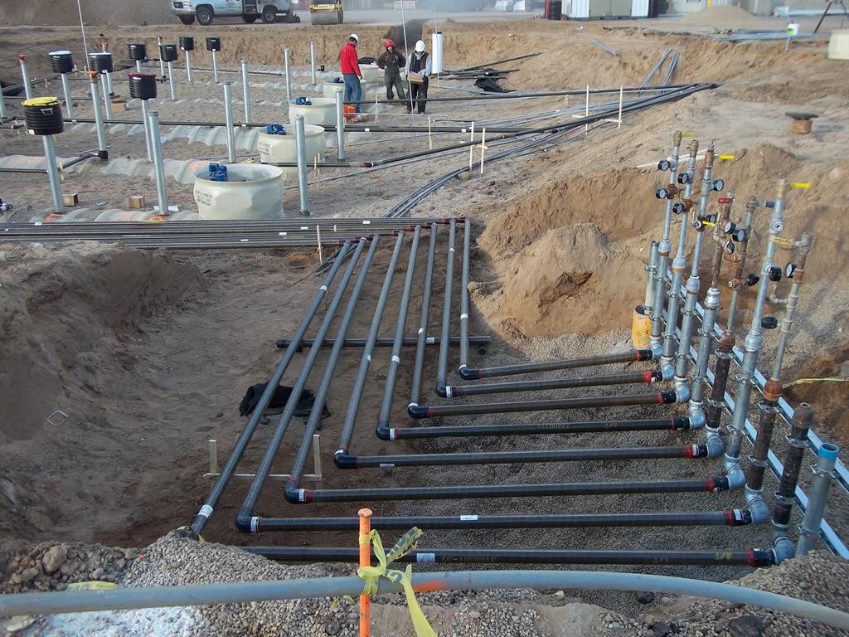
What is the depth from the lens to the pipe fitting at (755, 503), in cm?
359.6
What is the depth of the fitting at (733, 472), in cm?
384.6
